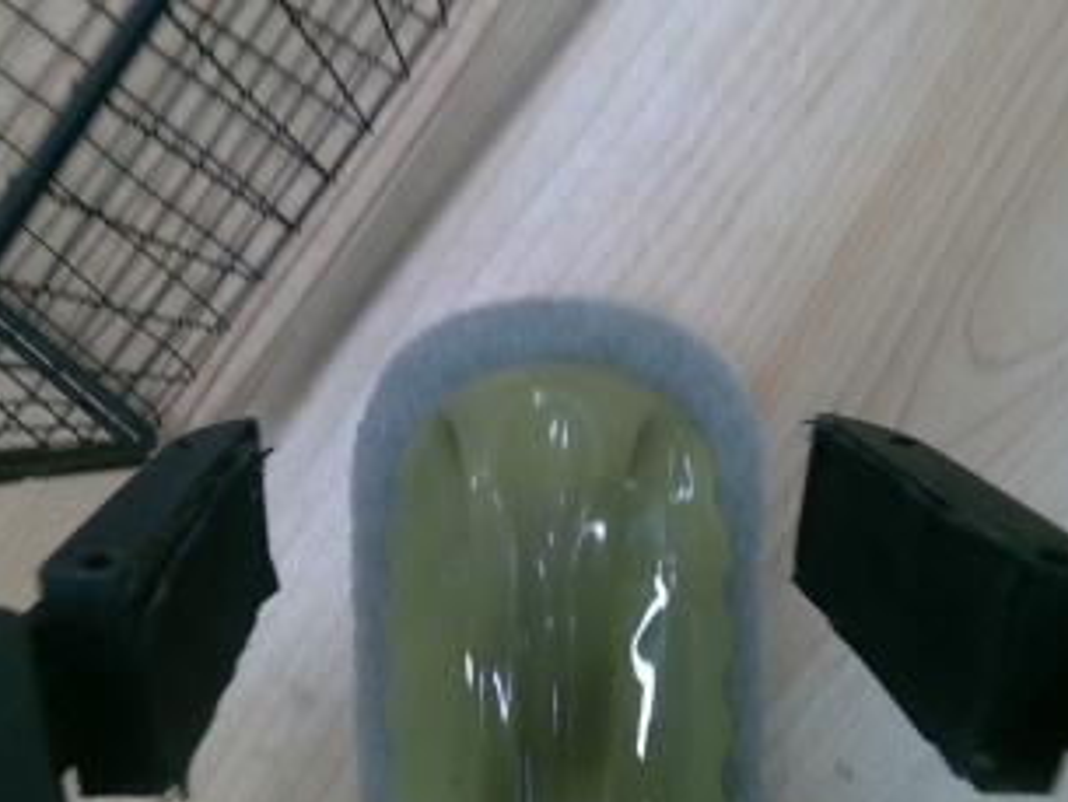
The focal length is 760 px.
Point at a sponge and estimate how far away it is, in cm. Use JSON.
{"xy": [562, 499], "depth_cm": 12.0}
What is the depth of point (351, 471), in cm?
17.2
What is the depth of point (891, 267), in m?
0.153
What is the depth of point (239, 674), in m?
0.177
